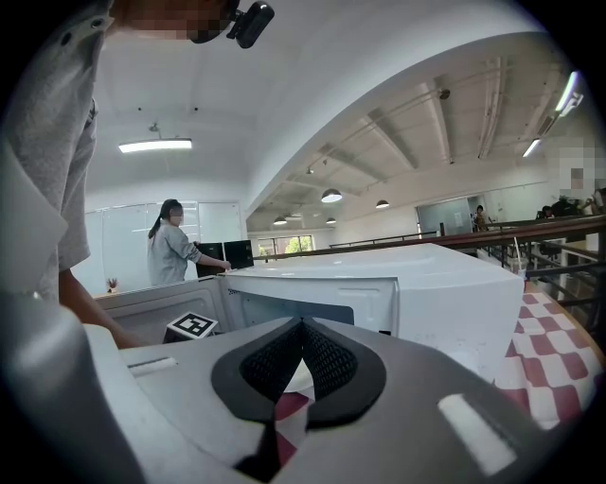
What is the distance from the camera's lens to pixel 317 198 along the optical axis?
204.68 inches

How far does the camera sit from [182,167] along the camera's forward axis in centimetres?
244.9

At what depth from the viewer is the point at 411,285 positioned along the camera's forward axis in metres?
0.084

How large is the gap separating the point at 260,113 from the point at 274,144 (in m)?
1.085

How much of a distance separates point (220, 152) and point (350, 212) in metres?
4.533

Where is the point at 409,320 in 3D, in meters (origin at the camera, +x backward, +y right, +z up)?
(-0.081, 0.076, -0.055)

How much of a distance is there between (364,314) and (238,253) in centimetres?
186.4

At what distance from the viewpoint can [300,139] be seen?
1.477 m

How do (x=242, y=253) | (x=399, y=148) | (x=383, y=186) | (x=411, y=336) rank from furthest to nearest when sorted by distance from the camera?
(x=383, y=186), (x=399, y=148), (x=242, y=253), (x=411, y=336)

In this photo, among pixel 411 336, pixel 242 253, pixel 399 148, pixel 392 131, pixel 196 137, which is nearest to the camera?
pixel 411 336

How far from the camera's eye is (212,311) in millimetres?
261

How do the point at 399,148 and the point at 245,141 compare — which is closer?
the point at 245,141

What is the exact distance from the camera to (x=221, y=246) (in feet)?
5.425

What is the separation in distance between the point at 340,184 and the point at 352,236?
6.376 feet

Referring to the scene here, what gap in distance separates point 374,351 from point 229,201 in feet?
12.170

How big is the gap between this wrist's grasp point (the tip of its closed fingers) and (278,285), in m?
0.084

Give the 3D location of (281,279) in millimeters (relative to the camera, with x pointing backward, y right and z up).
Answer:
(-182, -28, -46)

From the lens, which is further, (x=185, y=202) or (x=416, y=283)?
(x=185, y=202)

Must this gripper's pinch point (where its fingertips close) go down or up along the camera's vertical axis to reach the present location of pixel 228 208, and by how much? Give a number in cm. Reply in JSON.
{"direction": "up", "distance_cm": 91.2}

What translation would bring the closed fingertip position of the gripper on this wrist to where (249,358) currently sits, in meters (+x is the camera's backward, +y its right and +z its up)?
(0.049, -0.020, -0.004)

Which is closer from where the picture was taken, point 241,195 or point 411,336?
point 411,336

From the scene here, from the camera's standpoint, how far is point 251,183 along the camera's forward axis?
2936 millimetres

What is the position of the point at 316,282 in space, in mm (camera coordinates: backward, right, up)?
(-152, 15, -41)

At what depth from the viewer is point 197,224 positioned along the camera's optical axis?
2.780m

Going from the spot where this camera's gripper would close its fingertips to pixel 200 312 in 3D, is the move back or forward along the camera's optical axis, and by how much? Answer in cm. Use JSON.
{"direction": "forward", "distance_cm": 13.7}

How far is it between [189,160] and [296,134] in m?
2.808

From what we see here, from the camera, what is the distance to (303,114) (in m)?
1.373
